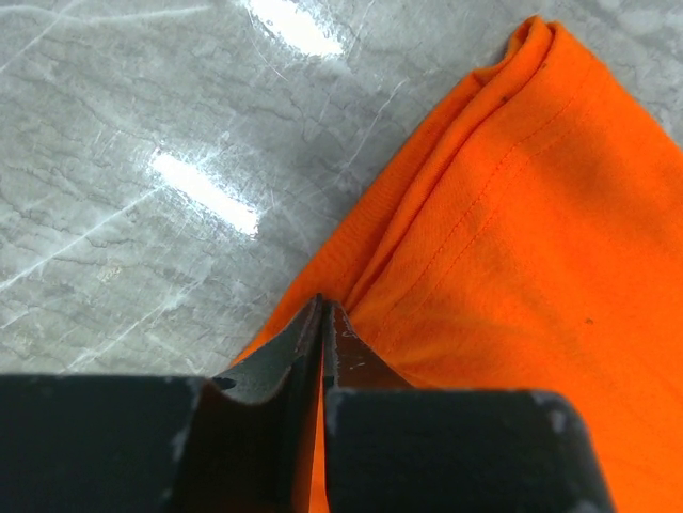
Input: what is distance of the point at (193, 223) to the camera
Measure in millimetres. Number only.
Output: 141
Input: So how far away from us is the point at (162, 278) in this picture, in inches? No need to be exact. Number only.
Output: 6
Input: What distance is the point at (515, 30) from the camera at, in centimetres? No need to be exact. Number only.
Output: 12
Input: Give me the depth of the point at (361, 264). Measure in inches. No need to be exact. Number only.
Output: 6
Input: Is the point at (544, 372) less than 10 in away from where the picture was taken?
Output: Yes
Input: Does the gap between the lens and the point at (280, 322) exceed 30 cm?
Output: No
